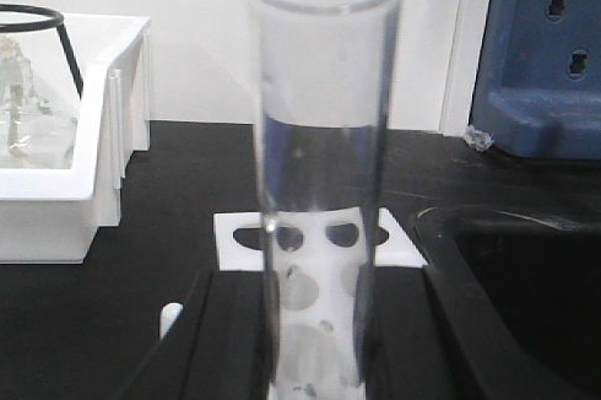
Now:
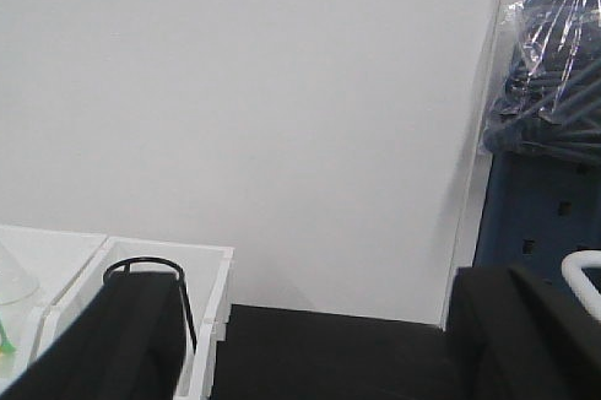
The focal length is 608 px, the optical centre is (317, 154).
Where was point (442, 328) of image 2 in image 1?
[441, 133]
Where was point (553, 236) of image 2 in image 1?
out of view
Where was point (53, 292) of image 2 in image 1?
out of view
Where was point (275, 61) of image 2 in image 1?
out of view
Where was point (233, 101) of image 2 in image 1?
out of view
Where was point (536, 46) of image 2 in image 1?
out of view
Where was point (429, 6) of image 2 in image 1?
out of view
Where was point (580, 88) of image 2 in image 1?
out of view
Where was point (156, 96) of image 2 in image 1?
out of view
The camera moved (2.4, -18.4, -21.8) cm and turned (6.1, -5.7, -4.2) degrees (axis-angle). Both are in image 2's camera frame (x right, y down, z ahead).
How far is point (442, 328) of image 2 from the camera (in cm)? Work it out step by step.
Match in image 1: (441, 133)
Lens distortion: small
Corrected for the turn = (441, 133) rotated by (-6.1, 5.7, 4.2) degrees = (505, 210)
Disparity in y = 210 - 328 = -118 px
Pixels from centre = 210 - 154 = 56 px
Depth = (focal length * move down - pixels from centre * move ahead) / disparity = (608 * (-18.4) - 56 * (-21.8)) / (-118) = (-11187.2 - (-1220.8)) / (-118) = -9966.4 / (-118) = 84.5 cm
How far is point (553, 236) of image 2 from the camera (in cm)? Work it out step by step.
Match in image 1: out of view, so can't triangulate
Estimated depth ~ 79.0 cm
